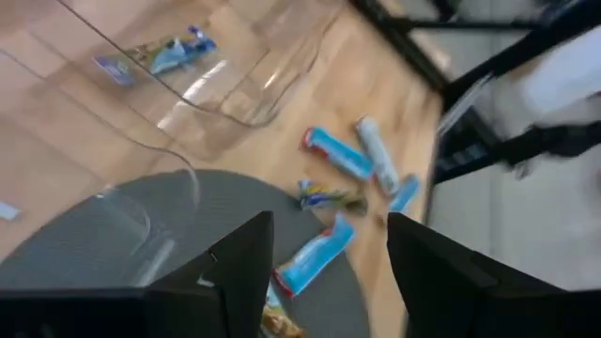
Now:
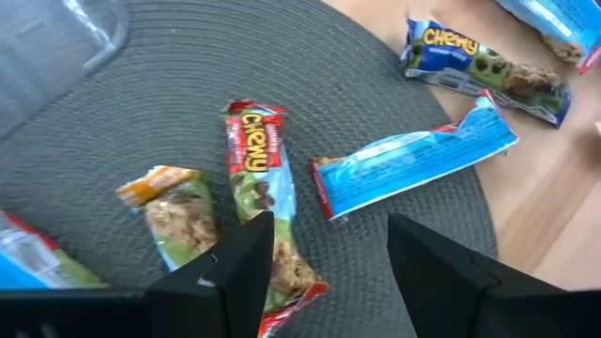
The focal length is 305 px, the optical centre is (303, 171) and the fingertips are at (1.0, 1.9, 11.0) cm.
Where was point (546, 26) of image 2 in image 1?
[350, 172]
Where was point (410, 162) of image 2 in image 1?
[318, 255]
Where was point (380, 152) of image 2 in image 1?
[305, 254]
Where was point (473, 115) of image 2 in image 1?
[337, 225]
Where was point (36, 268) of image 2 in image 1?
out of view
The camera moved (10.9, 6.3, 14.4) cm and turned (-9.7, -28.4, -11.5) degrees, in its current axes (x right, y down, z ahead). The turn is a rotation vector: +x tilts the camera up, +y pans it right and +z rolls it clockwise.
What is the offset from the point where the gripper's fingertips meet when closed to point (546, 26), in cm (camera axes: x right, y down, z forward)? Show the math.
Match in image 1: (350, 172)
Lens distortion: small
With the camera's turn undone = (350, 172) rotated by (9.7, 28.4, 11.5) degrees = (540, 143)
Shift in y = 143 − 26 = 117 px
Pixels from centre = 143 − 171 = -28 px
Depth = (focal length × move down − pixels from centre × move ahead) / shift = (305 × 6.3 − (-28) × 14.4) / 117 = (1921.5 − (-403.2)) / 117 = 2324.7 / 117 = 19.9 cm
Right of the camera ≈ 16.1 cm
Down from the camera ≈ -9.5 cm
From the fingertips = (right, down, depth) − fingertips = (16.1, -9.5, 19.9) − (1.0, 1.9, 11.0) = (15.1, -11.4, 8.9) cm
Between the fingers? no
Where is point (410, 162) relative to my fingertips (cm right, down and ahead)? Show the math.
Match in image 1: (318, 255)
Lens distortion: small
With the camera's turn undone = (318, 255) rotated by (9.7, 28.4, 11.5) degrees = (468, 227)
Shift in y = 227 − 162 = 65 px
Pixels from centre = 227 − 171 = 56 px
Depth = (focal length × move down − pixels from centre × move ahead) / shift = (305 × 6.3 − 56 × 14.4) / 65 = (1921.5 − 806.4) / 65 = 1115.1 / 65 = 17.2 cm
Right of the camera = (x − centre x) × depth / focal length = (410 − 303) × 17.2 / 305 = 6.0 cm
Down from the camera = (y − centre y) × depth / focal length = (162 − 171) × 17.2 / 305 = -0.5 cm
From the fingertips = (right, down, depth) − fingertips = (6.0, -0.5, 17.2) − (1.0, 1.9, 11.0) = (5.0, -2.4, 6.2) cm
Between the fingers? no
